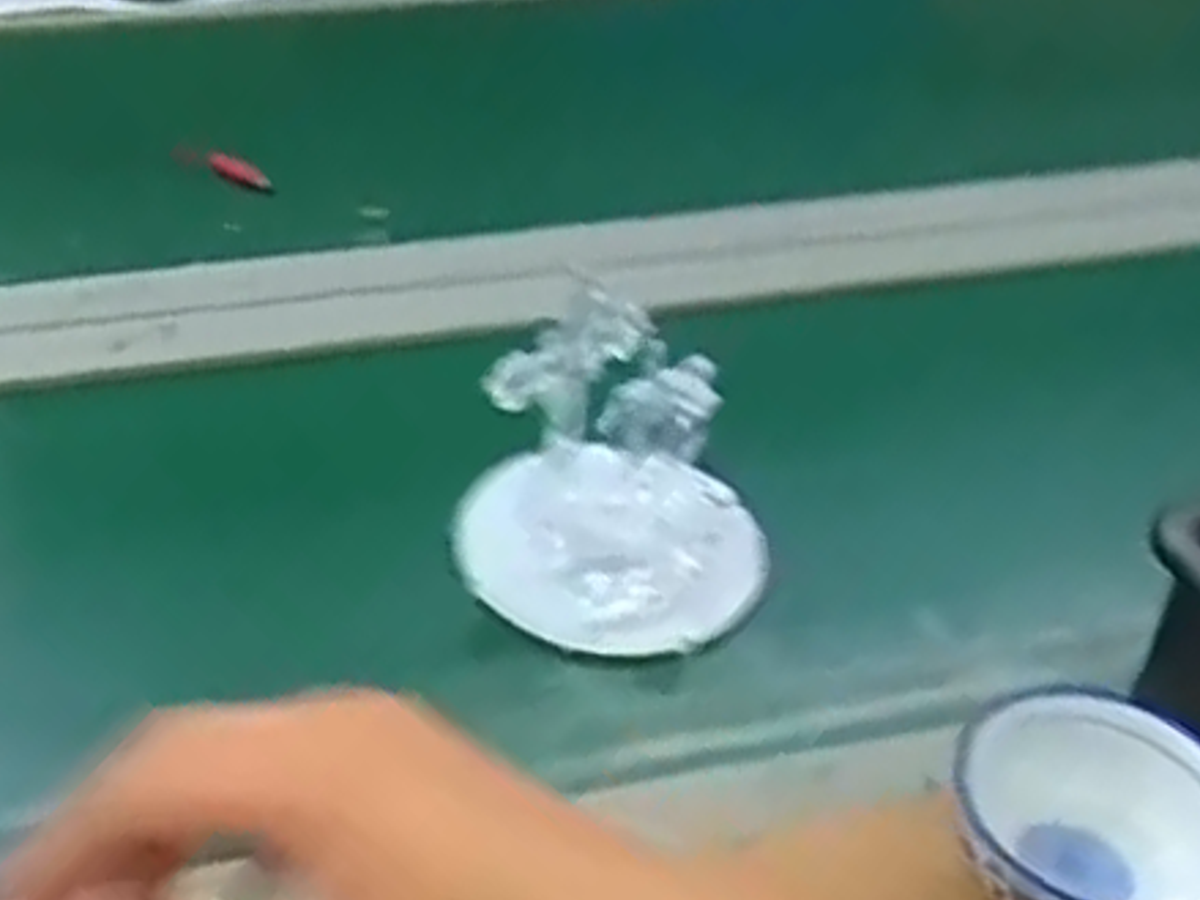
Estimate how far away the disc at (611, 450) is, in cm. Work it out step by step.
Endpoints: (598, 288), (601, 661)
Real span ~ 15.8 cm
Span in pixels = sqrt((601 - 598)**2 + (661 - 288)**2) = 373 px
Focal length ~ 1630 px
Depth = focal length * real span / span in pixels = 1630 * 15.8 / 373 = 69.0 cm
